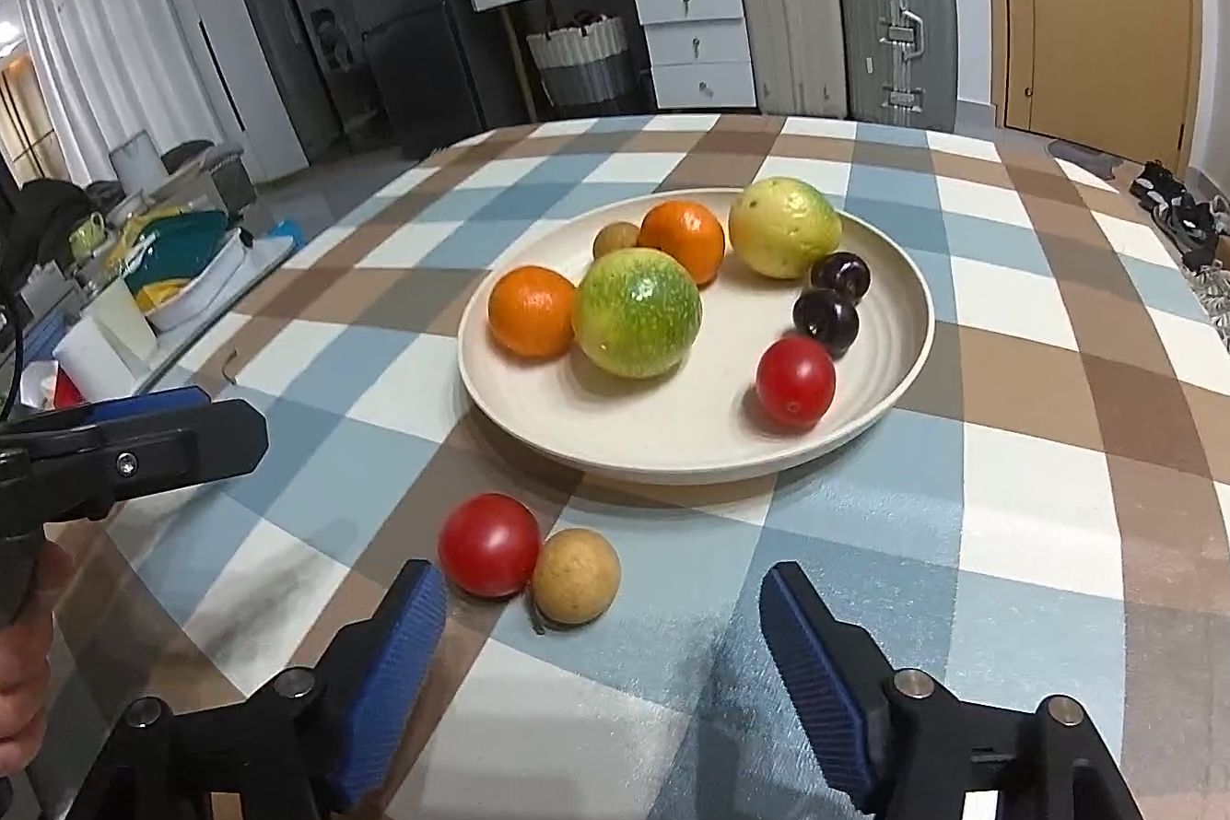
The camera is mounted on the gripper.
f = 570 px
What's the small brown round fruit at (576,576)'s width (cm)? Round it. about 2 cm
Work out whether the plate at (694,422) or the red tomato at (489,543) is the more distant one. the plate
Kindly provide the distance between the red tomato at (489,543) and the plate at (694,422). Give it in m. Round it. about 0.09 m
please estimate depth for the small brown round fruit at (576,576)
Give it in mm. about 149 mm
